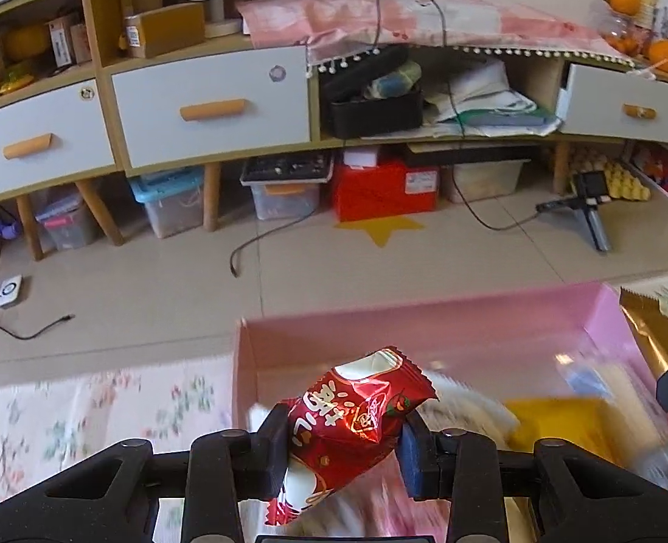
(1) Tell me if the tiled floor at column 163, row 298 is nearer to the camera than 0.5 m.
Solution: No
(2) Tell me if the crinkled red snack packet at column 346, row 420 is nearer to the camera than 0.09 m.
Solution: No
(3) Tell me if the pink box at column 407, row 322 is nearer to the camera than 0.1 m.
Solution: No
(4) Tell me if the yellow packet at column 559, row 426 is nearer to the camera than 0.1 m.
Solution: No
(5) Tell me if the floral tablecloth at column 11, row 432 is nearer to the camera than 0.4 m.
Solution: Yes
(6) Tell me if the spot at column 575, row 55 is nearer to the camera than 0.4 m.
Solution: No
